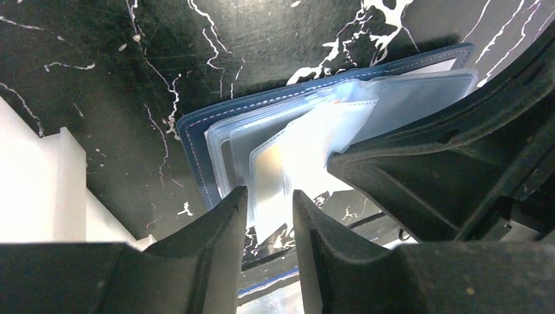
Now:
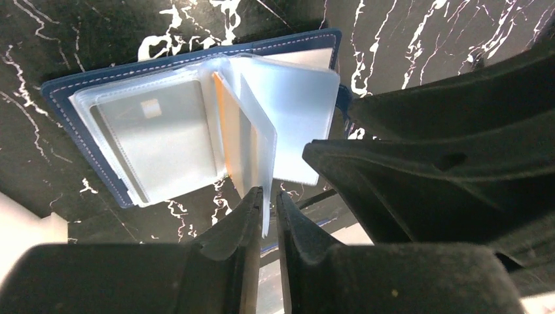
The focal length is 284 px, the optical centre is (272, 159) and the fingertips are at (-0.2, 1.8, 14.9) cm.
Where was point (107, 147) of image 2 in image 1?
[224, 179]
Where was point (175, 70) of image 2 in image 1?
[305, 97]
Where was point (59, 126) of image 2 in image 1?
[185, 154]
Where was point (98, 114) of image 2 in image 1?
[228, 150]
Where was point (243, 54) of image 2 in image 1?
[376, 79]
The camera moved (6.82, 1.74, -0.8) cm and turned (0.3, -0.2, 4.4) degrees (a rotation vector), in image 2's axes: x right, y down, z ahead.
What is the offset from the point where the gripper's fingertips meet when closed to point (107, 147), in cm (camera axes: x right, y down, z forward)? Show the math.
Same point in image 1: (224, 179)
Lens distortion: small
Corrected for the turn = (224, 179) rotated by (-0.3, 0.2, -4.4) degrees = (227, 184)
Disparity in x = 227 - 107 = 120 px
Pixels from centre = 227 - 272 = -45 px
Depth = (focal length * move right - pixels from centre * move ahead) / disparity = (284 * 6.82 - (-45) * (-0.8)) / 120 = (1936.88 - 36) / 120 = 1900.88 / 120 = 15.8 cm
Right of the camera = (x - centre x) * depth / focal length = (107 - 272) * 15.8 / 284 = -9.2 cm
Down from the camera = (y - centre y) * depth / focal length = (147 - 159) * 15.8 / 284 = -0.7 cm
Offset = (right, down, depth) - fingertips = (-9.2, -0.7, 15.8) - (-0.2, 1.8, 14.9) = (-9.0, -2.5, 0.9) cm
Between the fingers? no
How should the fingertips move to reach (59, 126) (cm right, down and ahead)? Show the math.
Same point in image 1: (185, 154)
Lens distortion: small
Corrected for the turn = (185, 154) rotated by (-0.3, 0.2, -4.4) degrees = (186, 162)
Disparity in x = 186 - 59 = 127 px
Pixels from centre = 186 - 272 = -86 px
Depth = (focal length * move right - pixels from centre * move ahead) / disparity = (284 * 6.82 - (-86) * (-0.8)) / 127 = (1936.88 - 68.8) / 127 = 1868.08 / 127 = 14.7 cm
Right of the camera ~ -11.2 cm
Down from the camera ~ -1.7 cm
Offset = (right, down, depth) - fingertips = (-11.2, -1.7, 14.7) - (-0.2, 1.8, 14.9) = (-11.0, -3.5, -0.2) cm
Between the fingers? no
